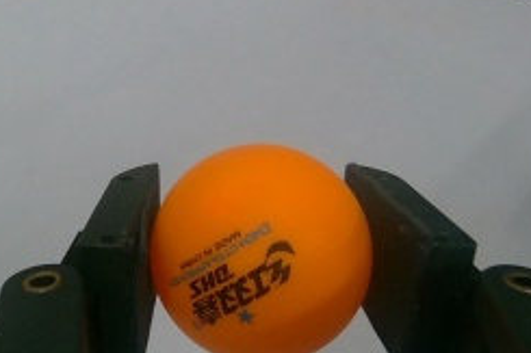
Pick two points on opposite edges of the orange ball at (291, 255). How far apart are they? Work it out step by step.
Actual span ≈ 4.0 cm
Edges: (152, 255), (371, 255)
Span in the image = 371 - 152 = 219 px
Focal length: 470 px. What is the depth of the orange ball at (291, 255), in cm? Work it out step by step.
Distance from the camera = focal length · actual span / span in the image = 470 · 4.0 / 219 = 8.6 cm
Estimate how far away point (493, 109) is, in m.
0.314
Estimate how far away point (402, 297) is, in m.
0.080
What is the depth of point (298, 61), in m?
0.309
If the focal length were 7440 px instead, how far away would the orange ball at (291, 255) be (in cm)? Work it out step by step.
Distance from the camera = focal length · actual span / span in the image = 7440 · 4.0 / 219 = 135.9 cm
